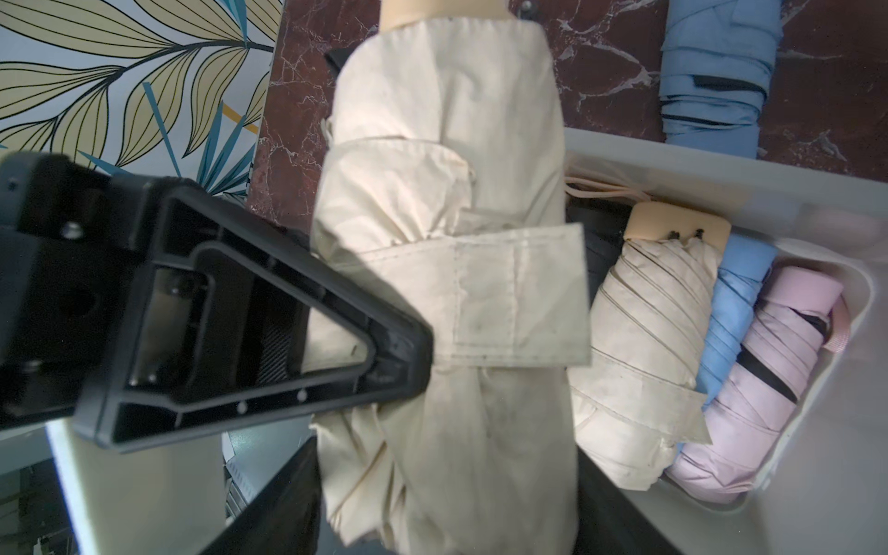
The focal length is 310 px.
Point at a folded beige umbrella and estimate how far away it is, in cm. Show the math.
Location: (456, 192)
Edges: (347, 277), (586, 277)
Size in pixels = 586 - 347 = 239 px
Physical size ≈ 5.9 cm
Depth = focal length × physical size / size in pixels = 310 × 5.9 / 239 = 7.7 cm
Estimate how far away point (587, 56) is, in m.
0.29
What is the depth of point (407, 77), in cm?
7.8
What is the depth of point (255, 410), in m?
0.08
